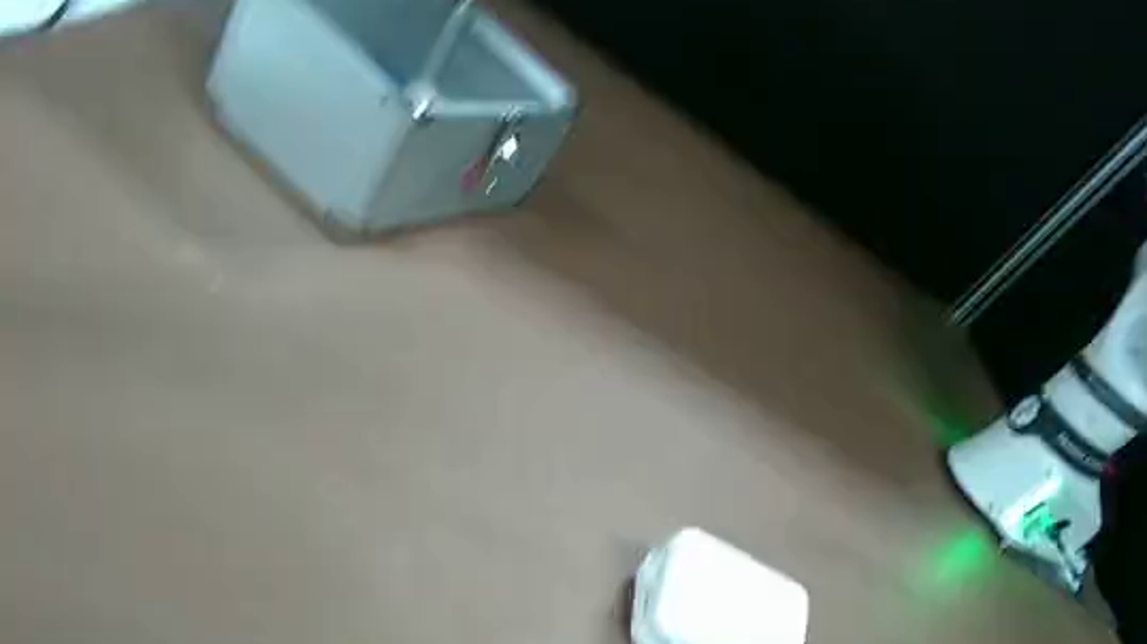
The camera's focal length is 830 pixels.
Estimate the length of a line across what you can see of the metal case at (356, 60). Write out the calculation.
Physical span ~ 27.2 cm
Edges: (216, 60), (540, 60)
Apparent span = 540 - 216 = 324 px
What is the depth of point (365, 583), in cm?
42.0
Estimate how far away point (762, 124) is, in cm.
144.8
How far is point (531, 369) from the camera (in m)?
0.637
